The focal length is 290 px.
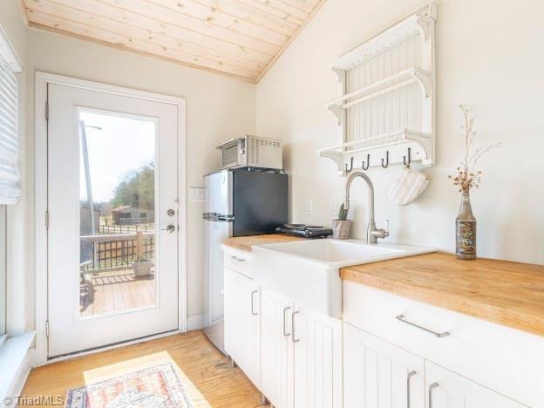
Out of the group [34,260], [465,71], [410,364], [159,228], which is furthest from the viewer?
[159,228]

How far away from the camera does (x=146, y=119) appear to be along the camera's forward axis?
96.8 inches

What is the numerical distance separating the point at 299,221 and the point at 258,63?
1525 mm

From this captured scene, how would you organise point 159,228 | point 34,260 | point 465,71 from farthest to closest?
point 159,228
point 34,260
point 465,71

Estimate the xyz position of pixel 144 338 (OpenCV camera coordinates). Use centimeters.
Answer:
(-106, 111, 242)

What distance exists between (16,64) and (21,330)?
5.50ft

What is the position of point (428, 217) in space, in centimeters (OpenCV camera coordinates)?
(79, 7, 148)

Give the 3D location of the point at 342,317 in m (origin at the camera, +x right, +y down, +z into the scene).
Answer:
(0.26, 0.42, 1.09)

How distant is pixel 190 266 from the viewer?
2623 millimetres

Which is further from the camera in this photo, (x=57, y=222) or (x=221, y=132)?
(x=221, y=132)

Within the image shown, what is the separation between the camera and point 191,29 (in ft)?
7.32

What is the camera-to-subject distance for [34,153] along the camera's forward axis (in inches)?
80.1

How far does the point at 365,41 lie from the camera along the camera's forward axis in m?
1.77

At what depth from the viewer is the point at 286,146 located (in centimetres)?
254

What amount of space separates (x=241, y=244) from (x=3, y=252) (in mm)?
1511

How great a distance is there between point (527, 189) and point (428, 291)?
724 mm

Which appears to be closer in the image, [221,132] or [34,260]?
[34,260]

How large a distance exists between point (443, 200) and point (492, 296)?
30.7 inches

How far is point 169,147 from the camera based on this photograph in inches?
99.8

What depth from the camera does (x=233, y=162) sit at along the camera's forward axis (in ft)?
7.78

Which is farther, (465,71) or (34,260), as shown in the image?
(34,260)

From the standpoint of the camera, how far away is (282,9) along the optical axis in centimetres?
217

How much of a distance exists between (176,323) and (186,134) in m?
1.67
